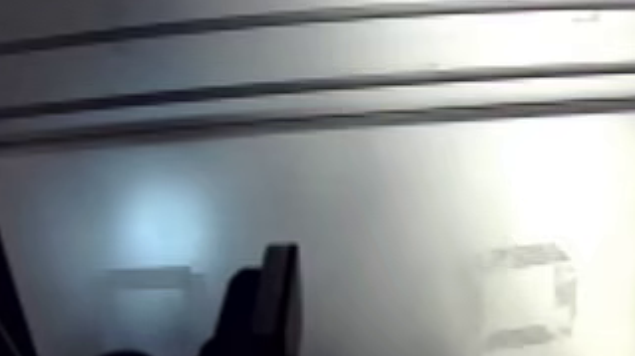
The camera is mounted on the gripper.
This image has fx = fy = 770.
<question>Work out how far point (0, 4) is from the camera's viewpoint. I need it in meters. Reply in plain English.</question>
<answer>About 0.515 metres from the camera.</answer>
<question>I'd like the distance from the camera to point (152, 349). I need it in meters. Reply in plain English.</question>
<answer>It's about 0.626 metres away.</answer>
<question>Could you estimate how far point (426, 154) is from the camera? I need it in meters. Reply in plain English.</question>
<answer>Point (426, 154) sits about 0.552 metres away.</answer>
